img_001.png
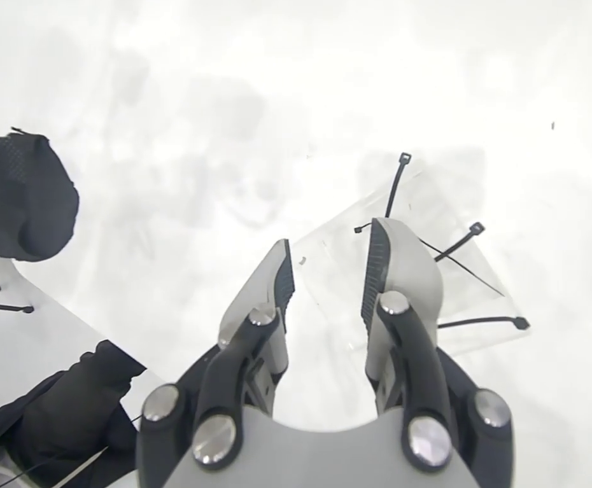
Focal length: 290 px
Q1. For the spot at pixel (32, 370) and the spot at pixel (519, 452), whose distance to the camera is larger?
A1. the spot at pixel (32, 370)

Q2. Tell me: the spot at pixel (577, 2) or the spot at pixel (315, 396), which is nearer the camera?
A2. the spot at pixel (577, 2)

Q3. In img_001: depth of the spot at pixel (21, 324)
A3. 2510 mm

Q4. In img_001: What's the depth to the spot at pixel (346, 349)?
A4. 212 mm

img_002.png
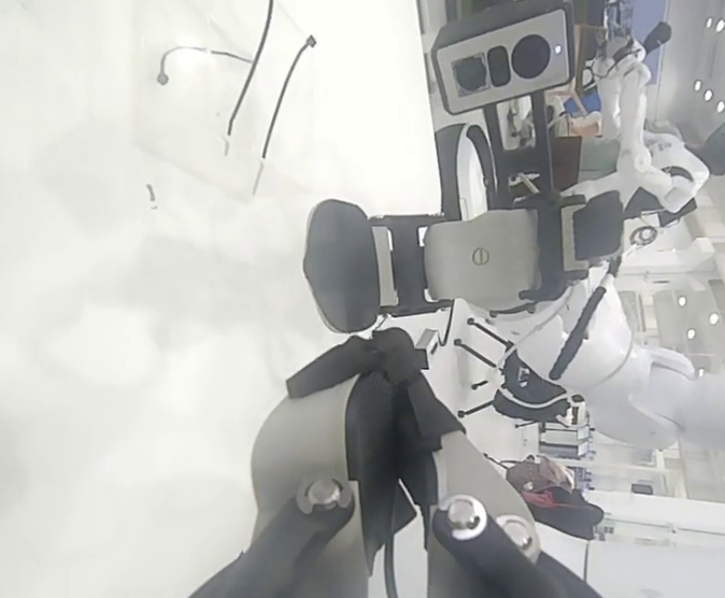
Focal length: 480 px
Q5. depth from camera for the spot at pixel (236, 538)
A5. 297 mm

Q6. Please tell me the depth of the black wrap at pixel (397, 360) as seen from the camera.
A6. 127 mm

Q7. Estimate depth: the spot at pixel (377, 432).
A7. 111 mm

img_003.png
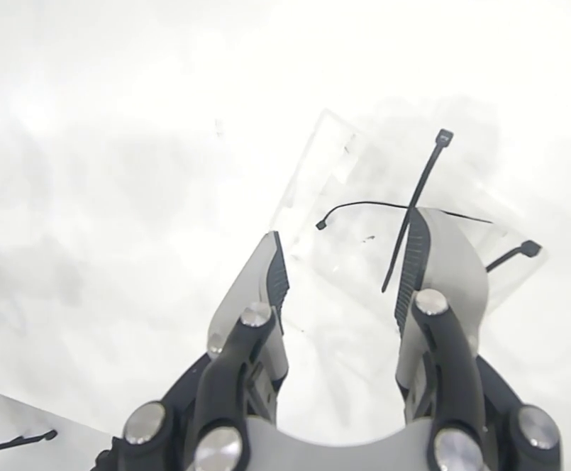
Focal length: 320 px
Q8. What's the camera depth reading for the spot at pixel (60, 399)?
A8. 382 mm

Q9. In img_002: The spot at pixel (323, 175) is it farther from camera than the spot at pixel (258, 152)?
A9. yes

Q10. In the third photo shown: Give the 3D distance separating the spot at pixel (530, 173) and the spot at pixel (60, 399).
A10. 467 mm

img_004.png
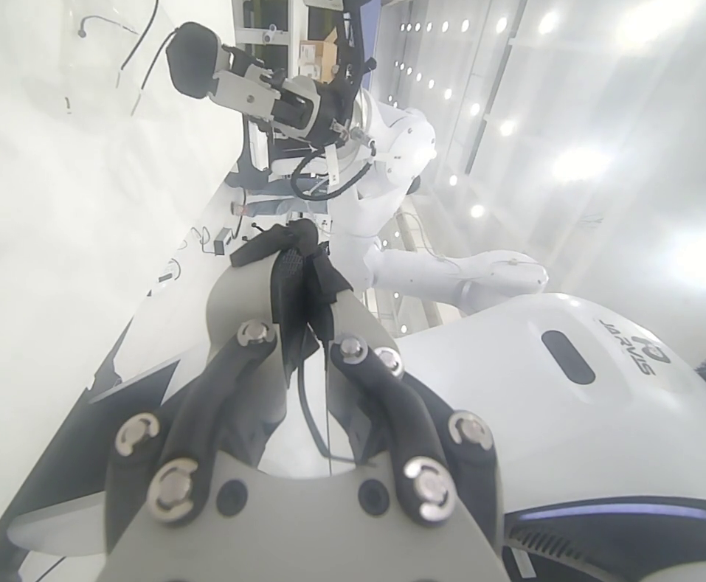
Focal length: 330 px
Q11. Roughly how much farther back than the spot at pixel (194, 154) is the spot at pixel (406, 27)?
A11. 5070 mm

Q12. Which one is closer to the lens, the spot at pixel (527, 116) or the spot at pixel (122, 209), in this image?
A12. the spot at pixel (122, 209)

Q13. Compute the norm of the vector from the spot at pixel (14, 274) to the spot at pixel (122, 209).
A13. 125 mm

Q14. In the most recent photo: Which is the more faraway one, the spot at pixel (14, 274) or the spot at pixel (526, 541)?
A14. the spot at pixel (526, 541)

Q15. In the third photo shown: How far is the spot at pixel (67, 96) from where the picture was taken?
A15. 242 mm

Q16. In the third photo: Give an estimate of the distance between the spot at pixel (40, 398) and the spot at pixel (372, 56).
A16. 474 mm

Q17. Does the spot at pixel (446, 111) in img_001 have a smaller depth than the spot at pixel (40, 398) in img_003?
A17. yes

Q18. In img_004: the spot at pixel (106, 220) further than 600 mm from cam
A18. no

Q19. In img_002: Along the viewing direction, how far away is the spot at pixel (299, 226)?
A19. 391 mm

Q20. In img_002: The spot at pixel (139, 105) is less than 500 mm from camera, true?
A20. yes

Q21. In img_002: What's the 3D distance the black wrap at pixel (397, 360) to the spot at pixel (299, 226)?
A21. 277 mm

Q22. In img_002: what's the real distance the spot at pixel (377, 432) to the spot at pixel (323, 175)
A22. 341 mm

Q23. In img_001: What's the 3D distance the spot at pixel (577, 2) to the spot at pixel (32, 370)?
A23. 3548 mm

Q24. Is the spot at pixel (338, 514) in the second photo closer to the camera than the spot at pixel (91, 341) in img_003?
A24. yes

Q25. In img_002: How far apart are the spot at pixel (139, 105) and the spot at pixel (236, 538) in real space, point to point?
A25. 250 mm

